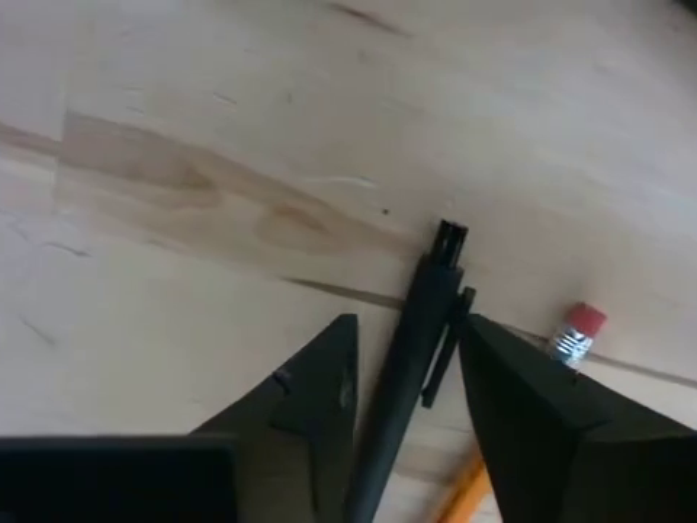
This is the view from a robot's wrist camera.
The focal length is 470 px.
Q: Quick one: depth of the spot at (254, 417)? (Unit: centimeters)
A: 6.2
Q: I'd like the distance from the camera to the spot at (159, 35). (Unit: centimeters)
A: 8.9
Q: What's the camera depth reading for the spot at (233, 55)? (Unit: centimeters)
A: 9.0
